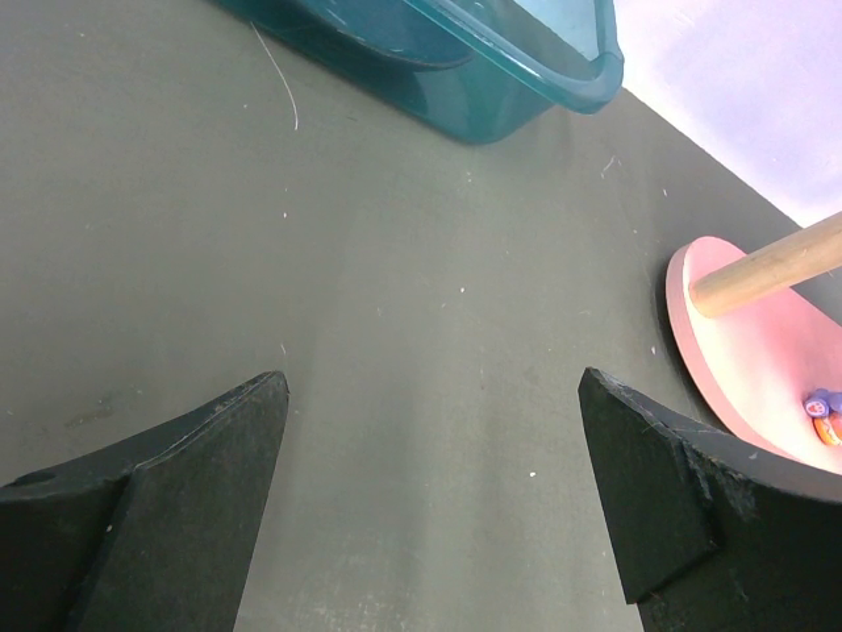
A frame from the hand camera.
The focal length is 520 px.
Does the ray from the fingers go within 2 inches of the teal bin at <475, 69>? yes
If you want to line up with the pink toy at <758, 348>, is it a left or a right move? right
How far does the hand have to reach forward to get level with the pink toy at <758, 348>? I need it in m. 0.160 metres
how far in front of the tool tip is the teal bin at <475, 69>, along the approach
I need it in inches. 8.2 inches
